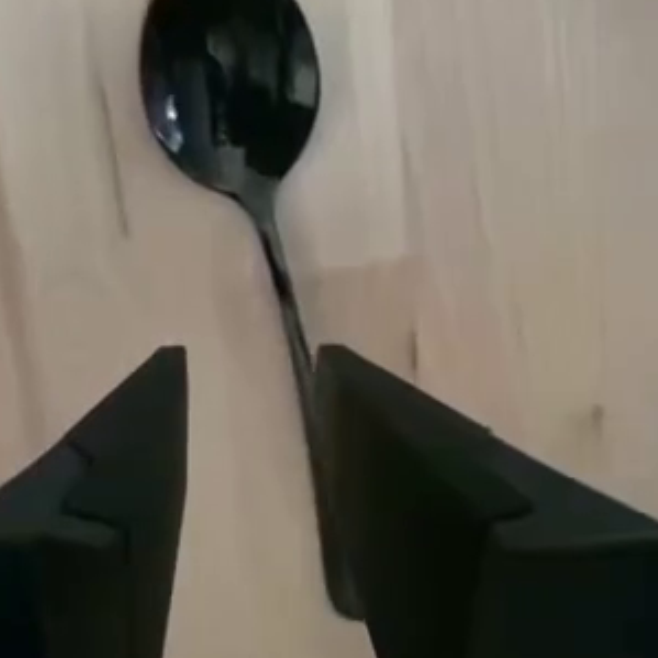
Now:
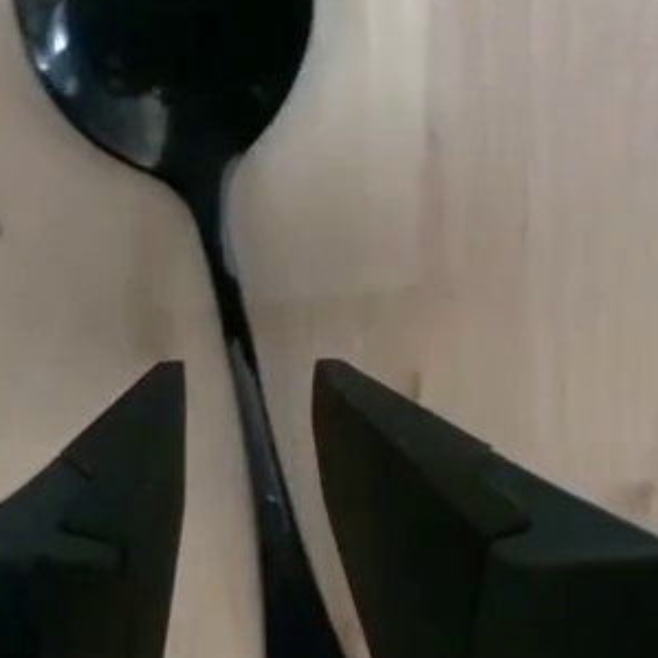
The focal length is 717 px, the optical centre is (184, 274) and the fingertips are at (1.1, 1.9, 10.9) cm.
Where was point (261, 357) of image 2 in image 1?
[302, 317]
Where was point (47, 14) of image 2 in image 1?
[163, 102]
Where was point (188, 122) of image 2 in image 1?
[246, 158]
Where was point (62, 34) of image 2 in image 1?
[172, 111]
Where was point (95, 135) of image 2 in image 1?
[188, 170]
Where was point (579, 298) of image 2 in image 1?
[525, 265]
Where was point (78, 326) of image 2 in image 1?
[179, 297]
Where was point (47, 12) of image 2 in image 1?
[164, 100]
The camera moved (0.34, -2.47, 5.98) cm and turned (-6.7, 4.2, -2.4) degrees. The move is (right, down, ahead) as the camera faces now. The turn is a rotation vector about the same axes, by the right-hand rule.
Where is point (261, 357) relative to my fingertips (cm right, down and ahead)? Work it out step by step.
Match in image 1: (302, 317)
Lens distortion: small
With the camera's turn undone = (302, 317) rotated by (6.7, -4.2, 2.4) degrees = (248, 237)
Parallax in y = 237 - 357 = -120 px
Pixels from centre = 237 - 274 = -37 px
Depth = (focal length × move down - pixels from centre × move ahead) / parallax = (717 × (-2.47) - (-37) × 5.98) / (-120) = (-1770.99 - (-221.26)) / (-120) = -1549.73 / (-120) = 12.9 cm
Right of the camera = (x - centre x) × depth / focal length = (261 - 184) × 12.9 / 717 = 1.4 cm
Down from the camera = (y - centre y) × depth / focal length = (357 - 274) × 12.9 / 717 = 1.5 cm
Offset = (right, down, depth) - fingertips = (1.4, 1.5, 12.9) - (1.1, 1.9, 10.9) = (0.3, -0.4, 2.0) cm
Between the fingers? no
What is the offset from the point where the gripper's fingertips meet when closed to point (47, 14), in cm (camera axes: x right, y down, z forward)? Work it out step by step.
Match in image 1: (163, 102)
Lens distortion: small
With the camera's turn undone = (163, 102) rotated by (6.7, -4.2, 2.4) degrees = (118, 7)
Parallax in x = 118 - 47 = 71 px
Pixels from centre = 118 - 184 = -66 px
Depth = (focal length × move right - pixels from centre × move ahead) / parallax = (717 × 0.34 - (-66) × 5.98) / 71 = (243.78 - (-394.68)) / 71 = 638.46 / 71 = 9.0 cm
Right of the camera = (x - centre x) × depth / focal length = (47 - 184) × 9.0 / 717 = -1.7 cm
Down from the camera = (y - centre y) × depth / focal length = (14 - 274) × 9.0 / 717 = -3.3 cm
Offset = (right, down, depth) - fingertips = (-1.7, -3.3, 9.0) - (1.1, 1.9, 10.9) = (-2.8, -5.2, -1.9) cm
Between the fingers? no
